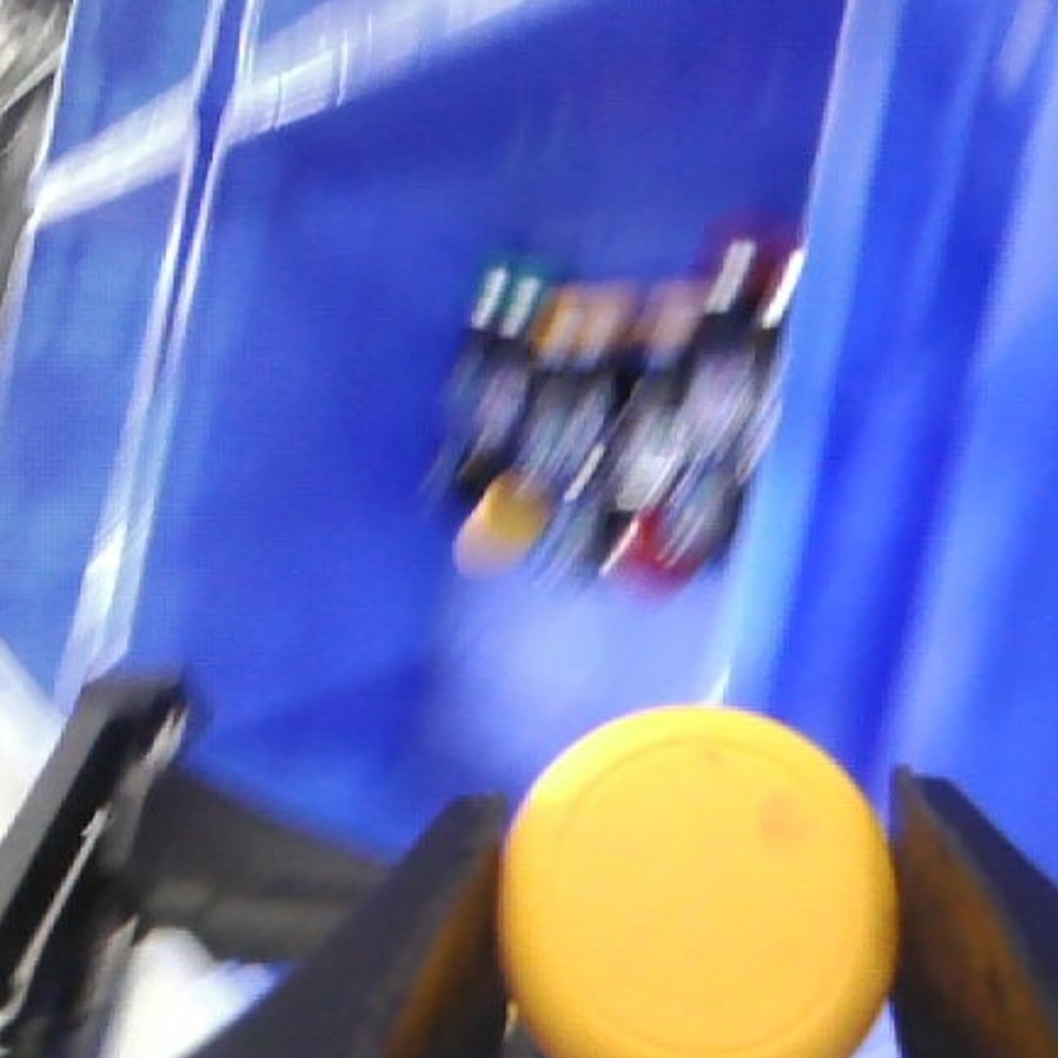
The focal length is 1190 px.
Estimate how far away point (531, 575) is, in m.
0.577
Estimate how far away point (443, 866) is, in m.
0.096
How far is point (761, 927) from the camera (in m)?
0.097
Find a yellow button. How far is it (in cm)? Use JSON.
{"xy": [697, 893], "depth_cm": 9.8}
